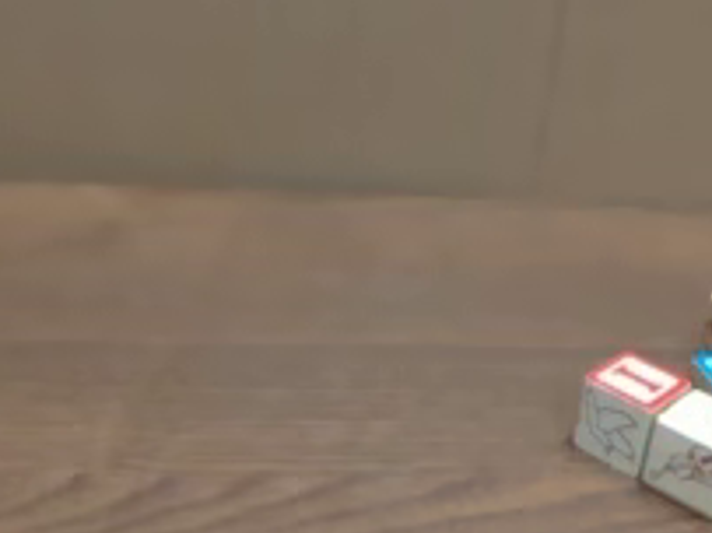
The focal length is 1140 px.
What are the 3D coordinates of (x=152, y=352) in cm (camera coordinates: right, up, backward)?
(-8.2, -3.5, -46.8)

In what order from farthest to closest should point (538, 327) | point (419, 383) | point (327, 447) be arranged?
1. point (538, 327)
2. point (419, 383)
3. point (327, 447)

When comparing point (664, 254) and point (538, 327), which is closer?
point (538, 327)

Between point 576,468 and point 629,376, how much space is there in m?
0.039

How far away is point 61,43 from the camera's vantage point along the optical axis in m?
0.592

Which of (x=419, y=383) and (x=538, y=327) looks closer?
(x=419, y=383)

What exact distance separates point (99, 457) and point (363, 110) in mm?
276

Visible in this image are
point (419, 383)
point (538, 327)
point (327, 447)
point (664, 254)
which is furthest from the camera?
point (664, 254)

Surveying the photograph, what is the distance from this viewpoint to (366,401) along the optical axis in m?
0.445

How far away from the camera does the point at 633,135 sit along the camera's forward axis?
62.7 cm

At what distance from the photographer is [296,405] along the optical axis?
0.440 meters

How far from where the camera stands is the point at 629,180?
0.639m

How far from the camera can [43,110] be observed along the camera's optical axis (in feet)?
1.987

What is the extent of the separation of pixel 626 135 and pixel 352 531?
1.098 feet

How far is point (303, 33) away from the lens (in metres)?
0.595

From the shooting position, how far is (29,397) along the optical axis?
17.07 inches

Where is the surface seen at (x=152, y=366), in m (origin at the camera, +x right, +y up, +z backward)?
(-0.081, -0.040, -0.459)

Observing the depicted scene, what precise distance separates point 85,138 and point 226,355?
19.9 centimetres

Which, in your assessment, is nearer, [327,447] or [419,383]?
[327,447]

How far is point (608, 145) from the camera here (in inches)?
24.75

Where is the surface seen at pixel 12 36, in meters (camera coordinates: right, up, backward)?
(-0.172, 0.115, -0.589)

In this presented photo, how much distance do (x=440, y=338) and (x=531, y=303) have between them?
2.32 inches

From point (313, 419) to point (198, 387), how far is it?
4.8 centimetres
